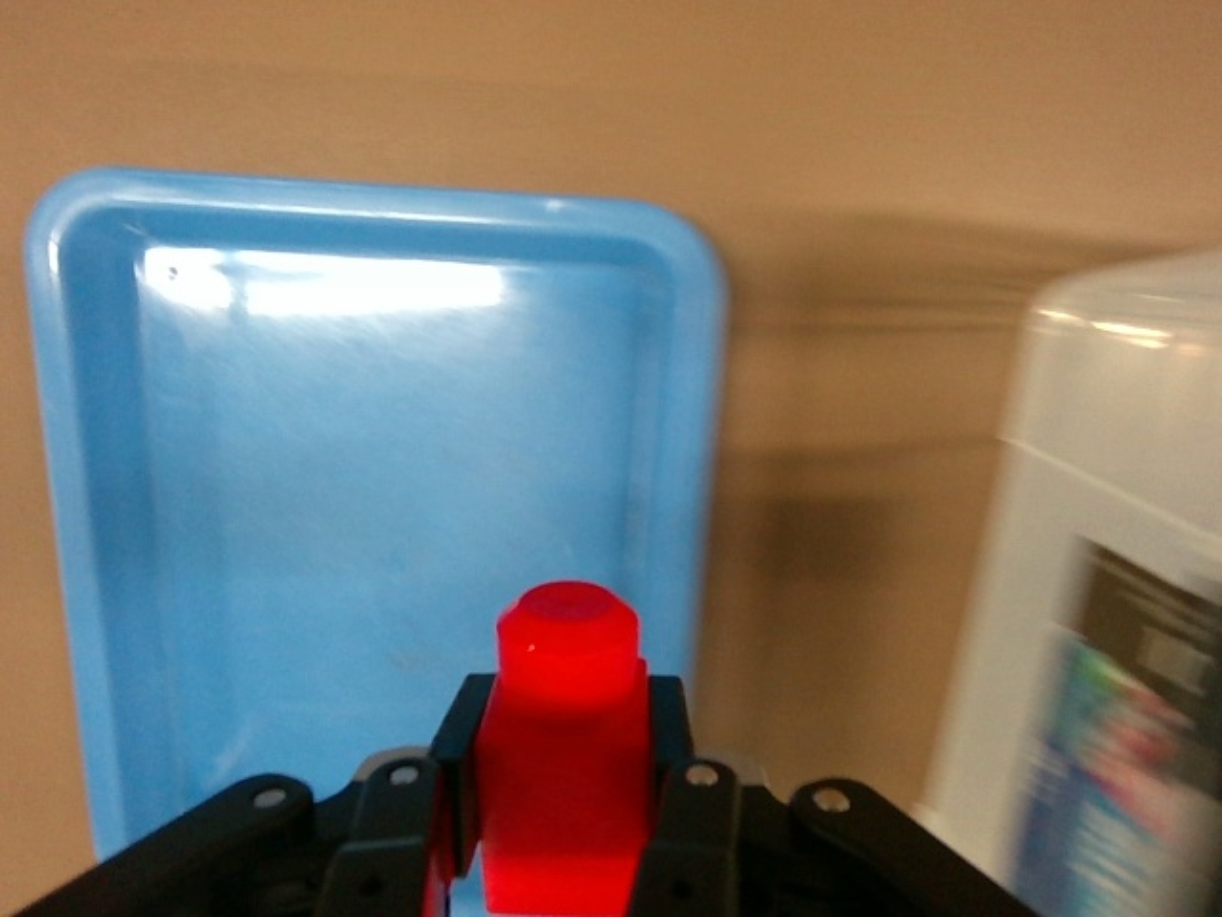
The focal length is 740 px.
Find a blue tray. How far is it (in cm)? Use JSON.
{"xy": [350, 411], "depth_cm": 32.1}
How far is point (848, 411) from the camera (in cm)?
32.6
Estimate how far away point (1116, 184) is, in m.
0.306
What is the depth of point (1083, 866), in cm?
23.6
